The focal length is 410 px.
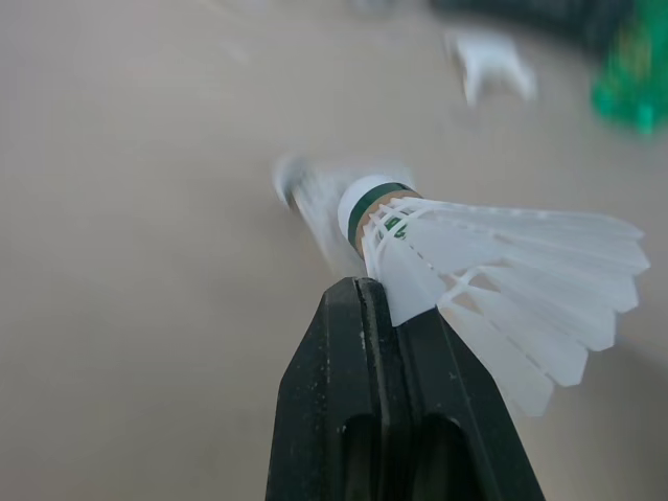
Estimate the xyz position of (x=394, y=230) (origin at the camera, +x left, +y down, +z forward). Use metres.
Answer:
(-0.015, -0.005, 0.102)

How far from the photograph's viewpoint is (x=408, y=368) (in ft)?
0.208

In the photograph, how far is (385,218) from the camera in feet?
0.359

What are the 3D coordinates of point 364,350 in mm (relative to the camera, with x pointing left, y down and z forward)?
(-5, 16, 65)

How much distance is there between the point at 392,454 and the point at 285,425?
16mm

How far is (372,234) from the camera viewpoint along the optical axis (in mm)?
108

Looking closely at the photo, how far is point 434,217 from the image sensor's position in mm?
105

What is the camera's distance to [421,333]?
0.068 m

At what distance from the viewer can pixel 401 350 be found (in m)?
0.066

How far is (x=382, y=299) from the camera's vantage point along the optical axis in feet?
0.249

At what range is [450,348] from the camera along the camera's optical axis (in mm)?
66

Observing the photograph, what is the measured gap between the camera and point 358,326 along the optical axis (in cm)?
6.9

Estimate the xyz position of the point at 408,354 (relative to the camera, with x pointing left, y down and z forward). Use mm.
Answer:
(-12, 17, 65)
